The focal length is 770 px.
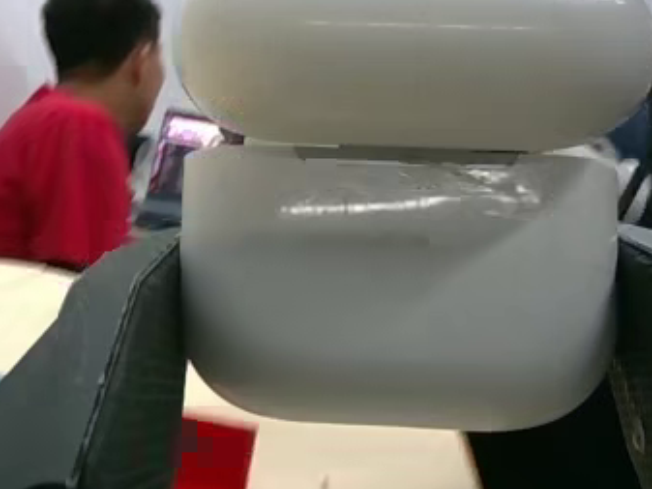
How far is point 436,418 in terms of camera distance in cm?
8.8

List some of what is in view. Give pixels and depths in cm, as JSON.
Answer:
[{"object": "case", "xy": [411, 190], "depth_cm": 8.7}]

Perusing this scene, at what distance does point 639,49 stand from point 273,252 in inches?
1.80

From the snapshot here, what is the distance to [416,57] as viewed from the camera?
0.079m

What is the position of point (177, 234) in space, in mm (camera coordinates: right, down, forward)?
(-20, -1, 98)

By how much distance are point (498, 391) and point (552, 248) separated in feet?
0.056

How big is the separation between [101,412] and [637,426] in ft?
0.194

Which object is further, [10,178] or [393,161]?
[10,178]

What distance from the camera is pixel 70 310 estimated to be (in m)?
0.079

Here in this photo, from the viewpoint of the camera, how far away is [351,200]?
87 millimetres

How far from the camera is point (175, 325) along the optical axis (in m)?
0.091

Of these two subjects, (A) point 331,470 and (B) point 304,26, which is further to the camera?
(A) point 331,470

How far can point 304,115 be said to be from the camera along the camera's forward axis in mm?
83

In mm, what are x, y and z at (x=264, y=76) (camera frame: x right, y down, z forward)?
(-7, -18, 81)

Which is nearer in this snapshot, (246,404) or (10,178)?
(246,404)

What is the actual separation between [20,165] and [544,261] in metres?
1.054

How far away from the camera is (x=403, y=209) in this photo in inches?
3.41

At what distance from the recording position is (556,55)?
7.9 centimetres
